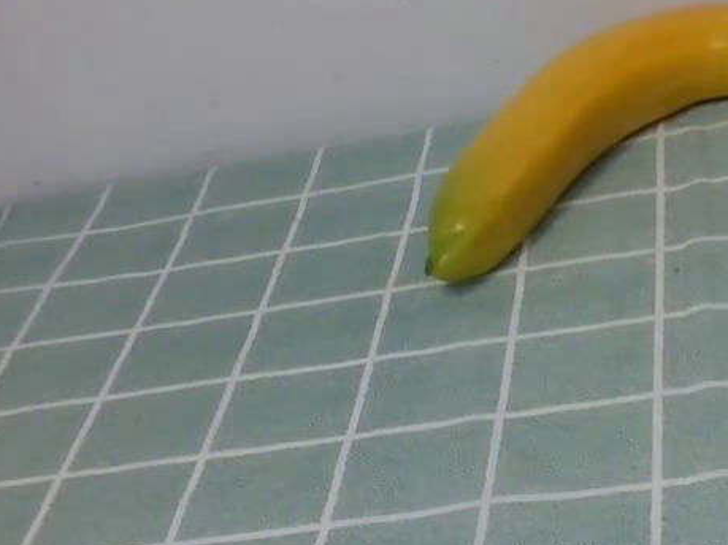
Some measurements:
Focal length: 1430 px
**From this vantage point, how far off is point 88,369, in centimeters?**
51.3 centimeters

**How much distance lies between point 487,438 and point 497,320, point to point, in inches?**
2.3 inches

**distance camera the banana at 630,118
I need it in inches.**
20.7 inches

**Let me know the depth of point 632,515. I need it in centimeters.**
36.5 centimeters

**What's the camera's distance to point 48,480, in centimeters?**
46.3 centimeters

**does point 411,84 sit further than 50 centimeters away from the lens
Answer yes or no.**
yes

